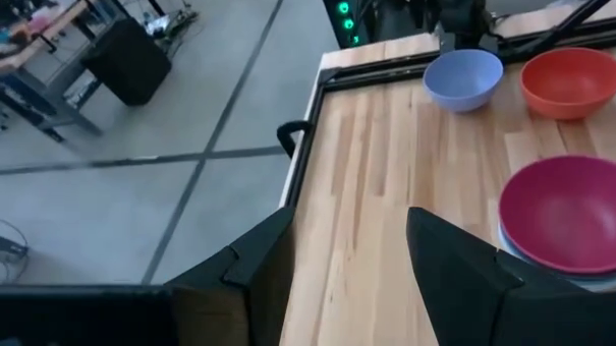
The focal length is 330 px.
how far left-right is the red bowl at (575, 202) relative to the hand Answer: 12.3 inches to the right
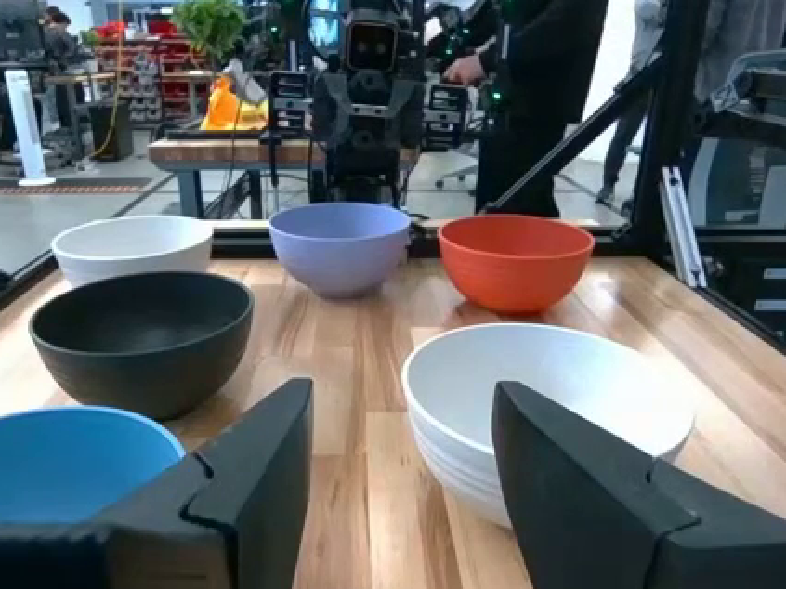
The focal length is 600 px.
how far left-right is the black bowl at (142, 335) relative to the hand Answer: 7.1 inches to the left
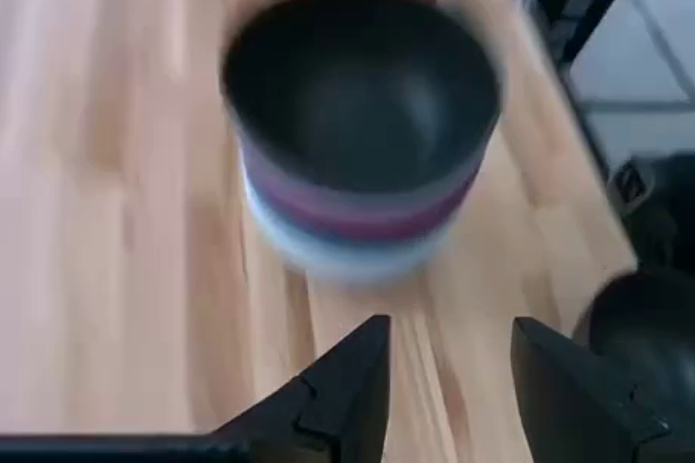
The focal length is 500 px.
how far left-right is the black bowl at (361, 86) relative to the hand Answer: 1.7 inches to the left
